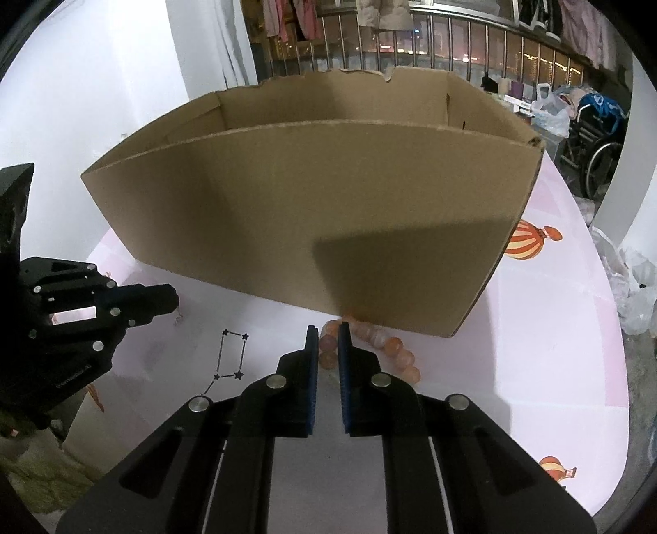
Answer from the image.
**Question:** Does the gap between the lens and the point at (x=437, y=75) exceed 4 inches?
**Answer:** Yes

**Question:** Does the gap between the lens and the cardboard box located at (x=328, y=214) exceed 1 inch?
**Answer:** Yes

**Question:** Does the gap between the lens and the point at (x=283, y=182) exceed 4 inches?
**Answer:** No

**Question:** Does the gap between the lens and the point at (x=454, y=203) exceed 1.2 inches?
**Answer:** Yes

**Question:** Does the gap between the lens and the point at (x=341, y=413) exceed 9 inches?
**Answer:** No

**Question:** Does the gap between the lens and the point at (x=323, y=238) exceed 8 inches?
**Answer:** No

